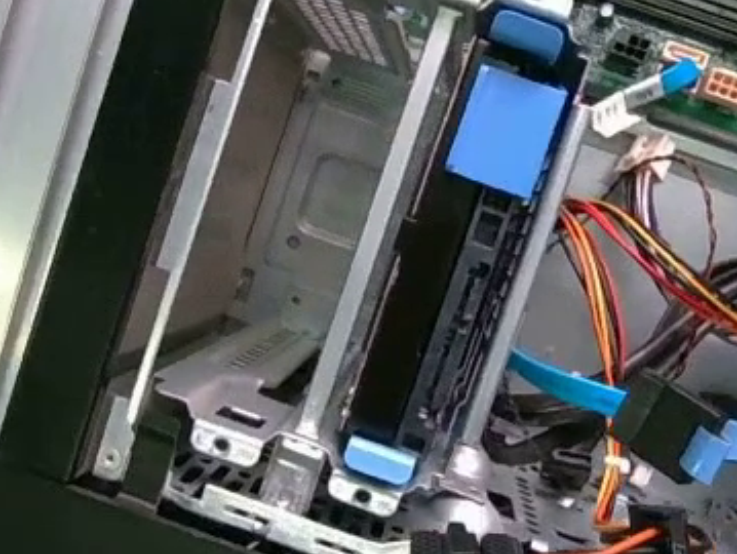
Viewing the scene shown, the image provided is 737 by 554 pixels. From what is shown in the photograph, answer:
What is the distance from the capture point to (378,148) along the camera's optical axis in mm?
344

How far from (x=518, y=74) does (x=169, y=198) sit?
85mm

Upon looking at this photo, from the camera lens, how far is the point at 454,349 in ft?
0.643

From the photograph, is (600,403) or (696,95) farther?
(696,95)

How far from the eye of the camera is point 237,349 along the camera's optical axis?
0.270 m

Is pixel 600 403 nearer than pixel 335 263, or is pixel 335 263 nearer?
pixel 600 403

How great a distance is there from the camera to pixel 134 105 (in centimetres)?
17.9

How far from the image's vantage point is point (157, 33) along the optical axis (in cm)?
17.7

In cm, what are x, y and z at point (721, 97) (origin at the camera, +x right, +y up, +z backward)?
(13.6, 6.9, -30.3)

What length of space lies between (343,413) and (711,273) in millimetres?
163

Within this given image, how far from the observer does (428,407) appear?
0.198 metres

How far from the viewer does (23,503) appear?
18.9 cm

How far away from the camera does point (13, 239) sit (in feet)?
1.214

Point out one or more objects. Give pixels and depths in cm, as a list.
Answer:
- metal drive cage (272, 224): 35.1 cm
- disk (458, 300): 19.5 cm

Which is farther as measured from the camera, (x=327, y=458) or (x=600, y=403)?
(x=600, y=403)

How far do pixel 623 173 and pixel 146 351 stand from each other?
21.2cm

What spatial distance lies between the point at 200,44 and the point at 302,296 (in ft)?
0.609

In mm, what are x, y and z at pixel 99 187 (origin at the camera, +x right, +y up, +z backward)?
(-59, 20, -181)
